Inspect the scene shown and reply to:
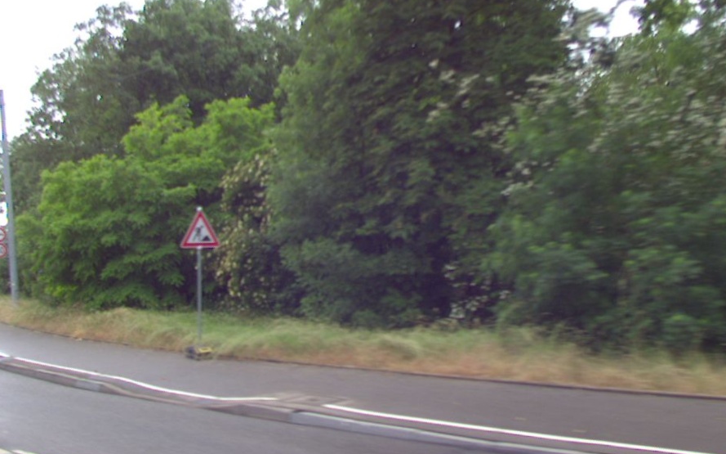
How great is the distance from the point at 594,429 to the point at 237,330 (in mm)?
12673

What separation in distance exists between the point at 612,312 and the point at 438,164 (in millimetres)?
6137

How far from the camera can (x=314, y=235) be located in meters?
20.4

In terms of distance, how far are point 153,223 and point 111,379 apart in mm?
10894

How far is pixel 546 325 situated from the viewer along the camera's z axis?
15.1m

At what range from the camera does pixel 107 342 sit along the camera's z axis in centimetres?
2086

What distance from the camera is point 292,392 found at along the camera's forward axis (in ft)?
39.1

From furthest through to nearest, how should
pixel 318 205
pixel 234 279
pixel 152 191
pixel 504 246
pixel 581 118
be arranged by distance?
pixel 234 279 → pixel 152 191 → pixel 318 205 → pixel 504 246 → pixel 581 118

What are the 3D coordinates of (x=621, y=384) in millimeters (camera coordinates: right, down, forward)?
(3376, 2018, 10704)

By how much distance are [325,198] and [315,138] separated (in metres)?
2.18

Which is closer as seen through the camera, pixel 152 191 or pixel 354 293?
pixel 354 293

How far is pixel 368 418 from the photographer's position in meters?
9.69

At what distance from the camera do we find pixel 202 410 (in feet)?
37.8

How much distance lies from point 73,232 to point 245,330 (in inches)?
318

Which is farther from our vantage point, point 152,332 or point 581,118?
point 152,332

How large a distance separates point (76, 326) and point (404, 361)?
43.1ft

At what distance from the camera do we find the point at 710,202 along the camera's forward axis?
13.1m

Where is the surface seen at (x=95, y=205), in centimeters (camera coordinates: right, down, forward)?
(-852, -66, 2577)

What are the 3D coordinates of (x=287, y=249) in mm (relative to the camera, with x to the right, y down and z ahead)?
(-2200, 611, 23237)

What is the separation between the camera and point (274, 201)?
800 inches

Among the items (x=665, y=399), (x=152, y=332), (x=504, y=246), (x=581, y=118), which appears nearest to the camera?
(x=665, y=399)

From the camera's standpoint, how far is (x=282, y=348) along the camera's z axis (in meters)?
15.5
